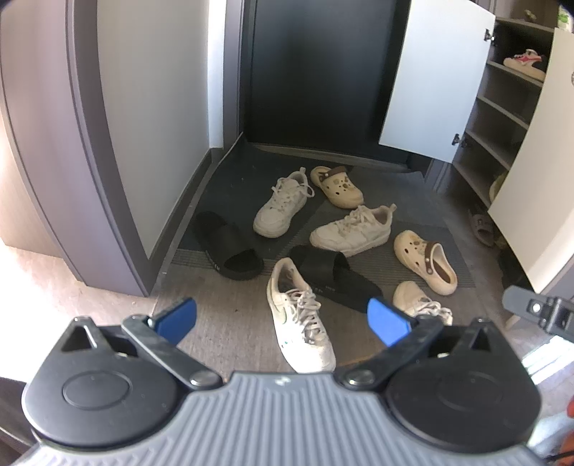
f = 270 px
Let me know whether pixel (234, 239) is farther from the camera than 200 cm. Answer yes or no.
No.
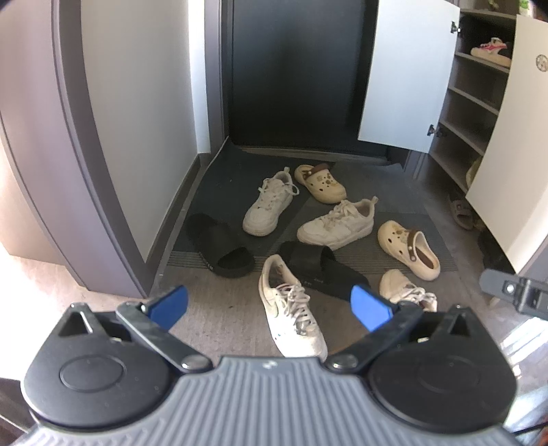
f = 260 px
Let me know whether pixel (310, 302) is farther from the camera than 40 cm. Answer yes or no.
Yes.
